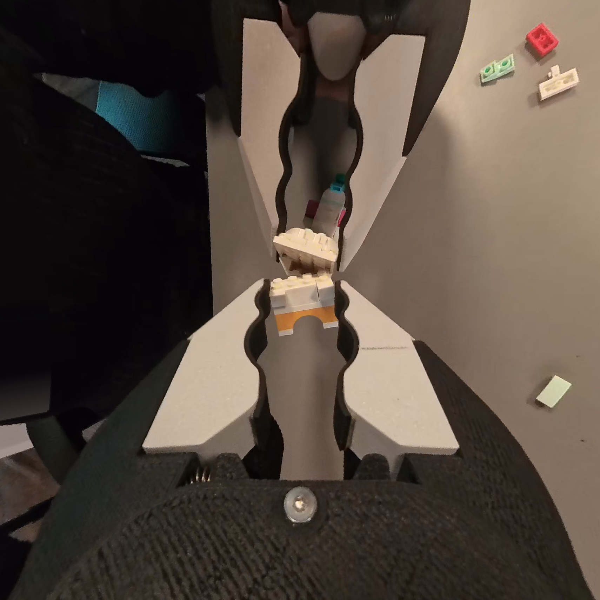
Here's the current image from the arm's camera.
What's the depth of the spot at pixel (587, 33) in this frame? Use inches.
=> 6.2 in.
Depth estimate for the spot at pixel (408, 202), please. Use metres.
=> 0.200 m.
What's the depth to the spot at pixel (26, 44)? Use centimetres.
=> 23.2 cm.
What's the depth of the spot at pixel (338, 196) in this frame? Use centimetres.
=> 18.9 cm.
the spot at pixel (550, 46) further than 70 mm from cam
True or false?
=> True.
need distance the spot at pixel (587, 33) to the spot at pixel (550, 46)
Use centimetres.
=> 1.8 cm.
